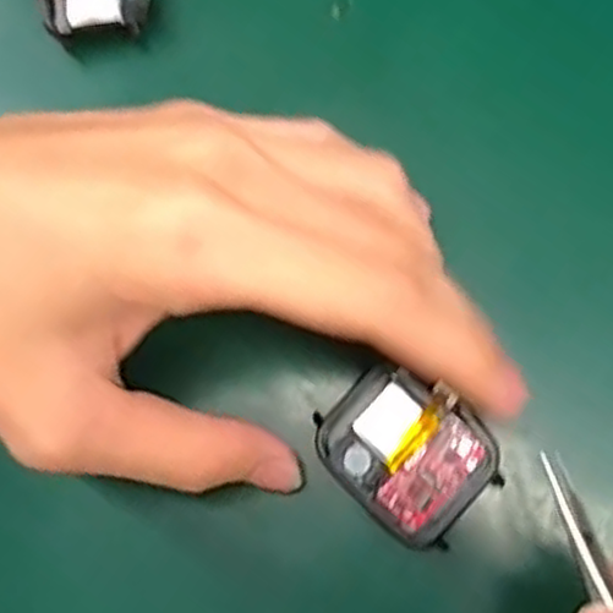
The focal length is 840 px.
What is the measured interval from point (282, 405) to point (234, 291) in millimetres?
87

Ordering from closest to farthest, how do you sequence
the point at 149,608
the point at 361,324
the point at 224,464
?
the point at 361,324 → the point at 224,464 → the point at 149,608

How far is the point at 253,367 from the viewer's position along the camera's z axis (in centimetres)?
26.0

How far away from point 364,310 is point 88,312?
2.47 inches

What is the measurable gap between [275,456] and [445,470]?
1.82 inches

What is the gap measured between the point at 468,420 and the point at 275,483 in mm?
54

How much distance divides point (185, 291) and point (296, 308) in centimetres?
2.4

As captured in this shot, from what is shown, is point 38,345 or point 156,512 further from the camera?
point 156,512

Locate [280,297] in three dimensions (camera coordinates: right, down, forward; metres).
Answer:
(-0.005, -0.002, 0.183)

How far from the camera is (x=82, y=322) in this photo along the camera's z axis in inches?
7.75

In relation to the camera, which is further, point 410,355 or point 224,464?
point 224,464

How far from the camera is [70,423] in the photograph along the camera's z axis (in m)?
0.200

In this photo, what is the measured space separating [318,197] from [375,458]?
0.263ft

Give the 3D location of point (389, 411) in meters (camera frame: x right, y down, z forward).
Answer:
(0.023, 0.029, 0.239)

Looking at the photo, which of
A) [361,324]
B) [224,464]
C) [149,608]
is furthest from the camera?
[149,608]

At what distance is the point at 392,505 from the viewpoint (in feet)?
0.773

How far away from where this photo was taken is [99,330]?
0.199m

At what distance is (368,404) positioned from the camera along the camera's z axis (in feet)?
0.785

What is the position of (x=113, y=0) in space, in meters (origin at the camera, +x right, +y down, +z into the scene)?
(-0.064, -0.101, 0.274)

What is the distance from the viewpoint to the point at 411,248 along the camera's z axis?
204mm

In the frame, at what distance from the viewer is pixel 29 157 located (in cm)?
20.2

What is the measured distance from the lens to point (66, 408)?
0.199m

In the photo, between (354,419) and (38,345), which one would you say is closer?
(38,345)
